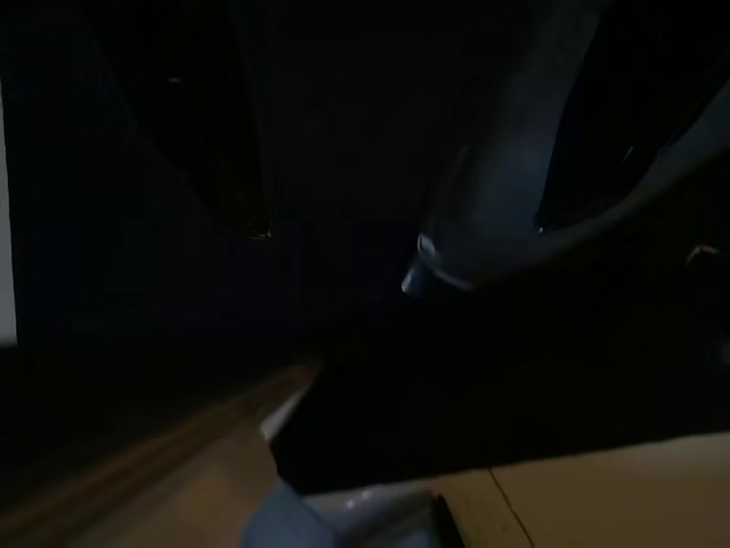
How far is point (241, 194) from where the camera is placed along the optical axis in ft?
0.285

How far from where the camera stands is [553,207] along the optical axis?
0.099 meters

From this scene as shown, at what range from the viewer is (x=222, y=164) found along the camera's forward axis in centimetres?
7.9

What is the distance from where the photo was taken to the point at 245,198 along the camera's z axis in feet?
0.291
